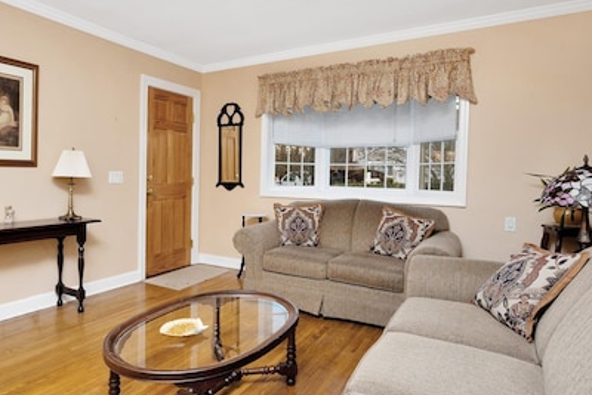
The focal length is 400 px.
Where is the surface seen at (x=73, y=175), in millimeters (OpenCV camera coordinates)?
(-1836, -176, 3026)

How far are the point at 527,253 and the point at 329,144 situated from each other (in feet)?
7.82

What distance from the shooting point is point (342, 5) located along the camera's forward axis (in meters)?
3.24

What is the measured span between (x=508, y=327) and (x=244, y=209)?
3158 mm

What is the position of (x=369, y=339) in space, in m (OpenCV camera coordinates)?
(0.48, 0.98, 3.10)

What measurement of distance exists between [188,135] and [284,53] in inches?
59.8

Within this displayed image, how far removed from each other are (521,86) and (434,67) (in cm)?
70

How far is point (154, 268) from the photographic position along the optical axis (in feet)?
14.4

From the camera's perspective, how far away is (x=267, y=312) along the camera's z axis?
94.3 inches

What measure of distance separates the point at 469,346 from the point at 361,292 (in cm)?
143

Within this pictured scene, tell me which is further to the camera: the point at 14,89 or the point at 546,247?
the point at 546,247

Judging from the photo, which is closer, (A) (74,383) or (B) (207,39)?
(A) (74,383)

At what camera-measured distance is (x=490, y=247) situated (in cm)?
389

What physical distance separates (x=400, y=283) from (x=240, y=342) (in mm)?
1539

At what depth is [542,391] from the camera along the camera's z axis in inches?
62.2

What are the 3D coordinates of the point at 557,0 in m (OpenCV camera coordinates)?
(2.02, -1.58, 3.42)

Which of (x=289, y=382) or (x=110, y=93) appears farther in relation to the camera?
(x=110, y=93)

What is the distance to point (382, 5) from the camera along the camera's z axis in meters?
3.29

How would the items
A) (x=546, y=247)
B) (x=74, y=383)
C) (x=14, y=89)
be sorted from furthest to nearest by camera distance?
(x=546, y=247) → (x=14, y=89) → (x=74, y=383)

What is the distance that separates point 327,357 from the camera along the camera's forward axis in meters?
2.76

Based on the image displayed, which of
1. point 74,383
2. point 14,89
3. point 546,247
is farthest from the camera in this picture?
point 546,247

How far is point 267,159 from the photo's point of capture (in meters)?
4.70

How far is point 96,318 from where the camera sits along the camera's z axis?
3.05 m
